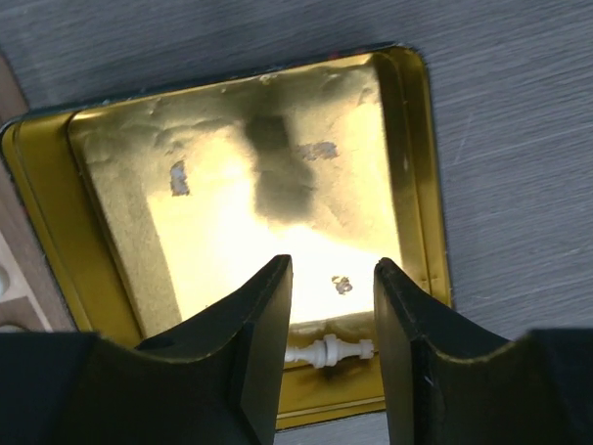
the gold tray @ x=36, y=161 sideways distance from gripper	12.5 cm left
the gold tray @ x=36, y=161 forward offset from the jaw tips along the gripper's pointing direction	5.0 cm
